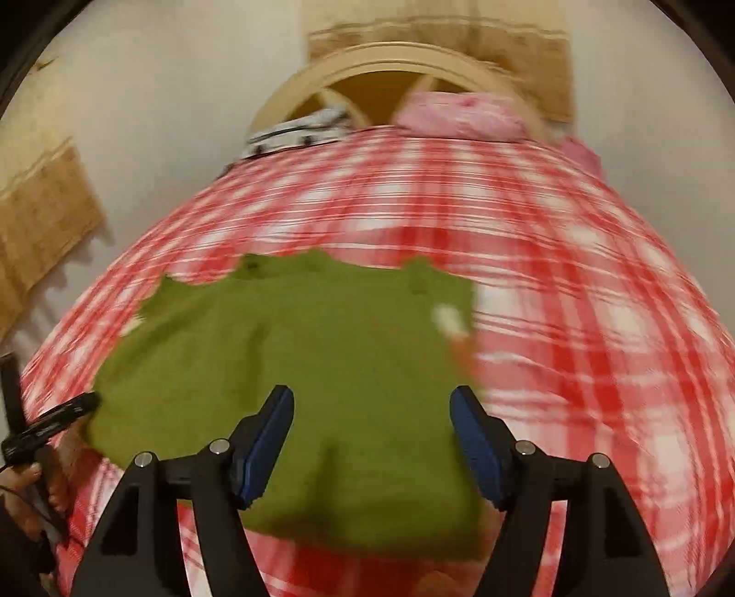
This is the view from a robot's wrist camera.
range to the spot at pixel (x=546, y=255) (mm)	299
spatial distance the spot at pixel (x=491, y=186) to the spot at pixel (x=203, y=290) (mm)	553
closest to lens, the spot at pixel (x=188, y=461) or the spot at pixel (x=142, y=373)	spot at pixel (x=188, y=461)
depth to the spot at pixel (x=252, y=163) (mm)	1132
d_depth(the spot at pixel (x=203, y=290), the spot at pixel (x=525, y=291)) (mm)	68
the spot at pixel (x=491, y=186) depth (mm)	497
